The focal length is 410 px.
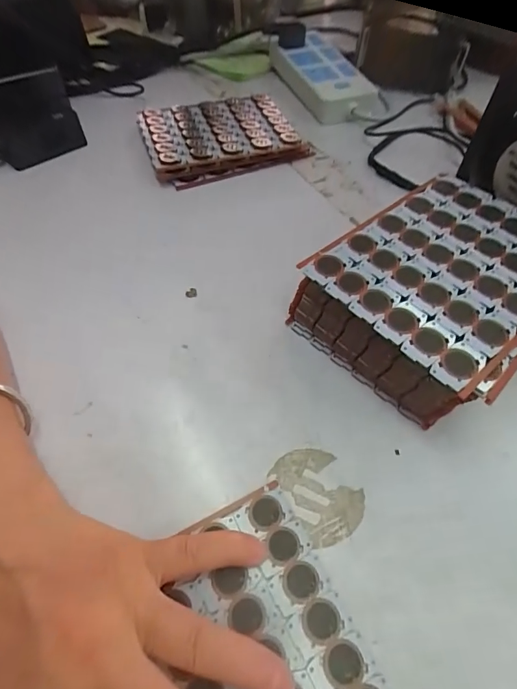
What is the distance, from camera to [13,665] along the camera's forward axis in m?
0.142

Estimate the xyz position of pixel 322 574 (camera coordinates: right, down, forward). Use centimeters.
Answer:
(3.2, 11.5, 20.3)

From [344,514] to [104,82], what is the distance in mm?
522

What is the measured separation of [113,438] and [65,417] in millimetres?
34

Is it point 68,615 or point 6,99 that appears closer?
point 68,615

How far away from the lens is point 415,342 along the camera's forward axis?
0.214 metres

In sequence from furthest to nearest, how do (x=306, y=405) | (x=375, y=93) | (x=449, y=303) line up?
(x=375, y=93) → (x=306, y=405) → (x=449, y=303)

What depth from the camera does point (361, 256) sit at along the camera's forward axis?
0.249 metres

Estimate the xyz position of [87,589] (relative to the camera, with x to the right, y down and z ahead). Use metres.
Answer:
(-0.068, 0.098, 0.162)

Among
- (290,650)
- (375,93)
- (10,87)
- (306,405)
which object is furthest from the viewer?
(375,93)

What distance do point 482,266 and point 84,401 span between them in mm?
259

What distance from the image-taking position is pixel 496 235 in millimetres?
260

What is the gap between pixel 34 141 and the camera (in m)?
0.388

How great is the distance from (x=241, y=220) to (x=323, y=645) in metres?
0.337

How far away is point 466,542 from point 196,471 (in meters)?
0.151

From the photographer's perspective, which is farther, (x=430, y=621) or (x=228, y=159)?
(x=228, y=159)

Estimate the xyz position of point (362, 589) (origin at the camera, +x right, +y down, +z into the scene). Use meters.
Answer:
(0.051, 0.121, 0.201)

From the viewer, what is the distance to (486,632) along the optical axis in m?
0.194

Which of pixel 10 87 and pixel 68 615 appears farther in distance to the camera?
pixel 10 87

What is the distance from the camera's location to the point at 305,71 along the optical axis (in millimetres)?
484

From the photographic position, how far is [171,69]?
0.525 metres

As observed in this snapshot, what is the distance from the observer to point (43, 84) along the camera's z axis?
39.3 cm

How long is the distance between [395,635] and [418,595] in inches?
0.86
